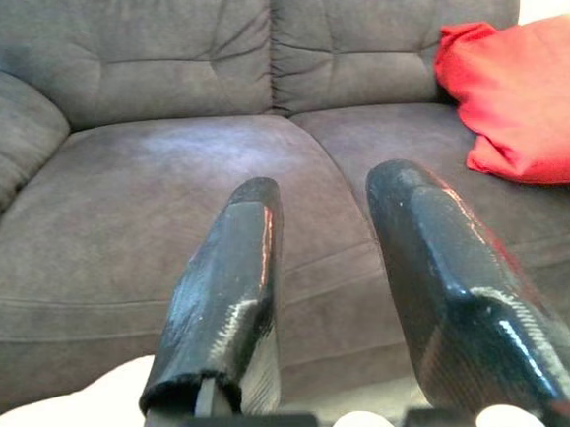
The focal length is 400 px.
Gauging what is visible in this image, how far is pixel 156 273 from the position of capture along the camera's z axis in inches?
17.44

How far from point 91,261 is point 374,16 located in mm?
797

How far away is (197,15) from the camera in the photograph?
0.795 m

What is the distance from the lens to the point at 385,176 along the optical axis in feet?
0.281

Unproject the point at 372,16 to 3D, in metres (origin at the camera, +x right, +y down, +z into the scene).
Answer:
(0.202, -0.455, 0.882)

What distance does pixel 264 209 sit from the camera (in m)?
0.074

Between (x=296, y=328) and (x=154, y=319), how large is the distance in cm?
17.6

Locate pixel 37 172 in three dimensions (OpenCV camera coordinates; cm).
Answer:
(-36.9, -6.1, 58.0)

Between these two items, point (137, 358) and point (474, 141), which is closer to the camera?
point (137, 358)

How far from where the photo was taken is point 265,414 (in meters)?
0.054

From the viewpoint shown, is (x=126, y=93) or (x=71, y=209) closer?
(x=71, y=209)

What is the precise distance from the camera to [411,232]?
6.9 cm

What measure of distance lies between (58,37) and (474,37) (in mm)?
887

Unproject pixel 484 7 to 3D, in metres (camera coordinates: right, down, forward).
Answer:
(0.492, -0.508, 0.941)

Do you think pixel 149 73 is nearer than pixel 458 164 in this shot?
No

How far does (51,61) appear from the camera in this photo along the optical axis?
722 mm

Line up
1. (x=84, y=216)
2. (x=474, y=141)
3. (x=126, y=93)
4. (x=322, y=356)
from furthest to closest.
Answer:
1. (x=126, y=93)
2. (x=474, y=141)
3. (x=322, y=356)
4. (x=84, y=216)

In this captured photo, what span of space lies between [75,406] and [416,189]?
0.482m

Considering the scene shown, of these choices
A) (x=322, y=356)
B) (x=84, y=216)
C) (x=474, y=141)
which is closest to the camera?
(x=84, y=216)

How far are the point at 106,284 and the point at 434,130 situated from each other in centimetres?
59.8

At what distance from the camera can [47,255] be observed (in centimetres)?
43.2

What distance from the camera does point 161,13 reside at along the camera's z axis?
77.1cm

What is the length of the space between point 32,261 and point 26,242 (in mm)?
30
